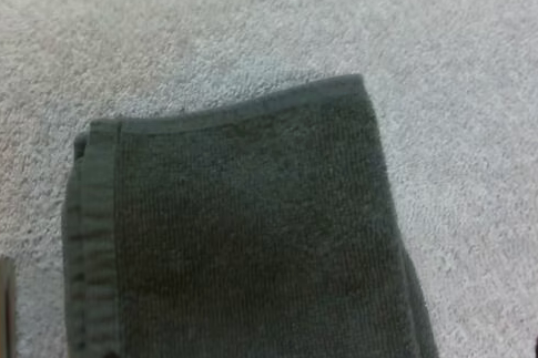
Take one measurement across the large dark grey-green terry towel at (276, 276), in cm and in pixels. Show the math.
Actual size ≈ 14.4 cm
Endpoints: (67, 314), (404, 253)
Apparent size = √((404 - 67)² + (314 - 253)²) = 342 px
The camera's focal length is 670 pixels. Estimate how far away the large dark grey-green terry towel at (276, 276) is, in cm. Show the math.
Depth = focal length · actual size / apparent size = 670 · 14.4 / 342 = 28.2 cm
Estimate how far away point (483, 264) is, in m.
0.318
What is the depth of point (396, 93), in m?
0.327
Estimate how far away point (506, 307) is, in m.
0.316
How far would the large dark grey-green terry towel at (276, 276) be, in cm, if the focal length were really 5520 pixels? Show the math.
Depth = focal length · actual size / apparent size = 5520 · 14.4 / 342 = 232.4 cm
